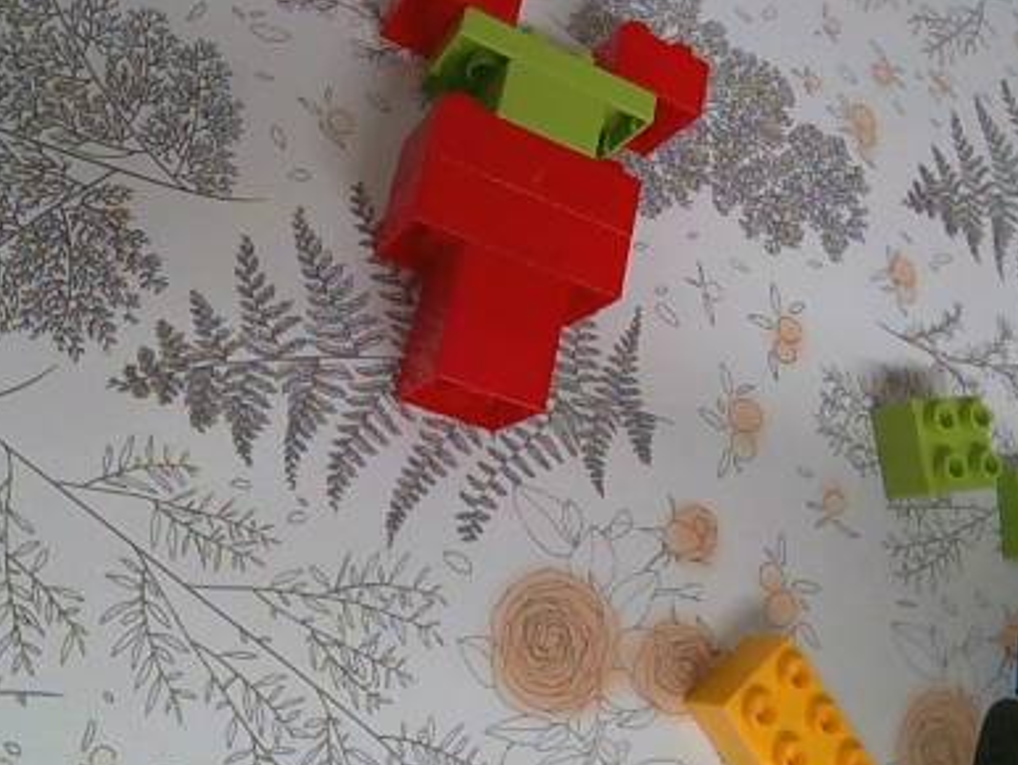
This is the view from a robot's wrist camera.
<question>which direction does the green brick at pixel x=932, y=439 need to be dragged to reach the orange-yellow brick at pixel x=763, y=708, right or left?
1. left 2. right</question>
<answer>1.</answer>
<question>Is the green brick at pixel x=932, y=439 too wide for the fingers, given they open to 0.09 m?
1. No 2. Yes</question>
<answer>1.</answer>
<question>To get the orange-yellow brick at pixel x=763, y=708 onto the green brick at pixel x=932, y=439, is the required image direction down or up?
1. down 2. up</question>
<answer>2.</answer>
